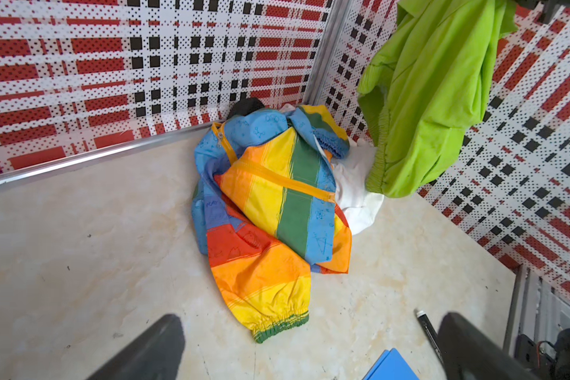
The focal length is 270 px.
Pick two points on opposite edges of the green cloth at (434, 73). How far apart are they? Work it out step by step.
Actual size ~ 16.2 cm
Opposite edges: (382, 47), (487, 99)
Size in the image = sqrt((487 - 382)**2 + (99 - 47)**2) = 117 px
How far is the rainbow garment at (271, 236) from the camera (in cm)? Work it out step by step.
Actual size ~ 33.8 cm
Opposite edges: (268, 110), (274, 334)
Size in the image = sqrt((274 - 268)**2 + (334 - 110)**2) = 224 px
Depth = focal length * actual size / size in the image = 270 * 33.8 / 224 = 40.7 cm
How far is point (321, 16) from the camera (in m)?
0.73
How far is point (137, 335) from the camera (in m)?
0.33
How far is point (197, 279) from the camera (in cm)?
39.4
